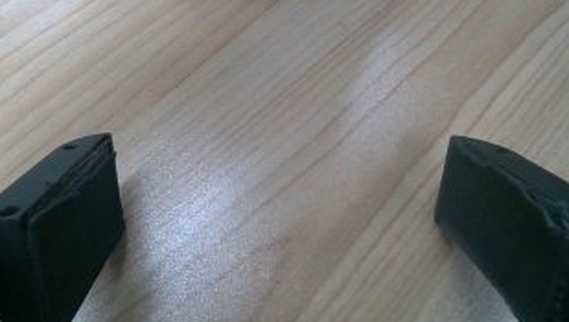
**I'd like the distance from the camera to the spot at column 59, row 254.**
I'd say 2.6 inches.

**What's the depth to the spot at column 201, row 302?**
3.6 inches from the camera.

**how about the spot at column 568, row 166, is it farther than 7.2 inches from the camera
Yes or no?**
No.

**What distance is the spot at column 275, row 273 from the camera at?**
3.8 inches.

**Work out how far the spot at column 161, row 278 is from the camera's viewpoint.**
I'd estimate 3.7 inches.

**Check whether the distance from the camera to the spot at column 531, row 300 is below 5 inches. Yes or no?**
Yes.

**depth from camera for the spot at column 334, row 159**
Roughly 4.4 inches from the viewpoint.

